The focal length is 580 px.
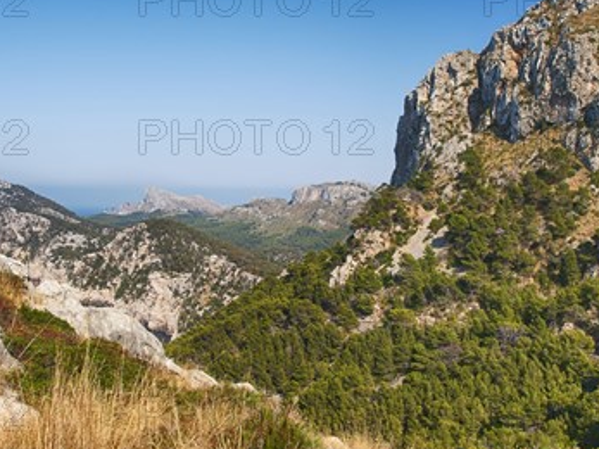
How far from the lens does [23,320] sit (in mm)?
10949

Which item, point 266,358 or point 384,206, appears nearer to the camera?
point 266,358

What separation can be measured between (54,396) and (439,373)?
48.6 meters

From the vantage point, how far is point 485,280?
212ft

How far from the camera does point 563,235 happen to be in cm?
6784

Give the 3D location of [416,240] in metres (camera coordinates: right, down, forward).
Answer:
(15.11, 2.03, 74.63)

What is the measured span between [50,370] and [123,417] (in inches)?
149

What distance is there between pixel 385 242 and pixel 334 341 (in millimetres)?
19266

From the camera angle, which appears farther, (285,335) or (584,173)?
(584,173)

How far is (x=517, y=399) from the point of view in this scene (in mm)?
42917

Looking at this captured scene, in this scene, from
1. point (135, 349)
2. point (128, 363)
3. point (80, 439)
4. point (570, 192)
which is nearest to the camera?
point (80, 439)

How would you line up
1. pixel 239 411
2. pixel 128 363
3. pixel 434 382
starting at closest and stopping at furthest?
1. pixel 239 411
2. pixel 128 363
3. pixel 434 382

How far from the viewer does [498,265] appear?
219 ft

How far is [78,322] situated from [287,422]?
9090 mm

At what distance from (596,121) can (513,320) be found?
3402 centimetres

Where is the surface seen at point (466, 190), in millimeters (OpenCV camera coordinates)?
(22514, -4580, 77444)

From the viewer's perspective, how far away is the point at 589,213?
69.0 m

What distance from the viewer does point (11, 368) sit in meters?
7.27

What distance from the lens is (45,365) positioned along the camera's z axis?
8.04 meters

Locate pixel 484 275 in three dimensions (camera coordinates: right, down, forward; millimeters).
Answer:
(20751, 5643, 65348)

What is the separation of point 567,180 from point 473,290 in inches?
862

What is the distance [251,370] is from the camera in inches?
2160

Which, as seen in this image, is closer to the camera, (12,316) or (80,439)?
(80,439)
